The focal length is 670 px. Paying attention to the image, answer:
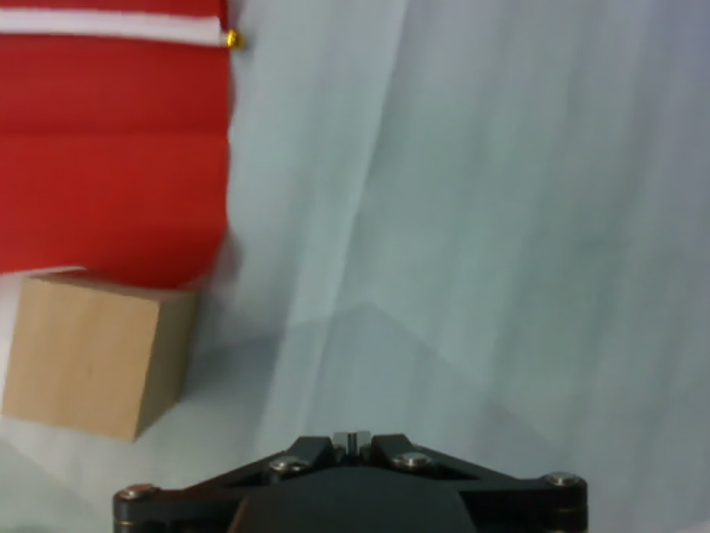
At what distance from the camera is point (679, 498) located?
343 millimetres

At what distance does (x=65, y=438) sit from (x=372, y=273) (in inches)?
6.91

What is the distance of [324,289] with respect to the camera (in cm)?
33.5

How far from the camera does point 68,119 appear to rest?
0.32 m

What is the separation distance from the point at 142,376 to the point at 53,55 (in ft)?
0.53

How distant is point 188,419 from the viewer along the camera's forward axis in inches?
13.39

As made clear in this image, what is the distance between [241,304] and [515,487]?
0.23 metres

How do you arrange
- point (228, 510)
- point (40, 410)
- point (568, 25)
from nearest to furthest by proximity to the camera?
point (228, 510) < point (40, 410) < point (568, 25)

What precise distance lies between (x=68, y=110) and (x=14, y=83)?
0.03 m

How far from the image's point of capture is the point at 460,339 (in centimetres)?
33.6

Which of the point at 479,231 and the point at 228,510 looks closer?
the point at 228,510

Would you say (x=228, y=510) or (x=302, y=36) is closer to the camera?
(x=228, y=510)

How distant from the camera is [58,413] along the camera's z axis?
28.2cm

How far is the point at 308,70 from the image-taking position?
0.33 meters

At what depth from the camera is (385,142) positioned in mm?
328

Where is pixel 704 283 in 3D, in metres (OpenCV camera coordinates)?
(0.175, 0.008, 0.333)

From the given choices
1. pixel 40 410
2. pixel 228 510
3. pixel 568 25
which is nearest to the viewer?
pixel 228 510

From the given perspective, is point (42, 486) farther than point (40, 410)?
Yes

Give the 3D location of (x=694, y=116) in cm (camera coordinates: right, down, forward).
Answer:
(16.6, -7.3, 32.6)

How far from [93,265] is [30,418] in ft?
0.26

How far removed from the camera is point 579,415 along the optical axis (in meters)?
0.34

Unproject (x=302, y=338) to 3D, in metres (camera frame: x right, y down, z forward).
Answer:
(-0.026, 0.036, 0.337)

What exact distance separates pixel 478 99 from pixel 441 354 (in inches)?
5.02
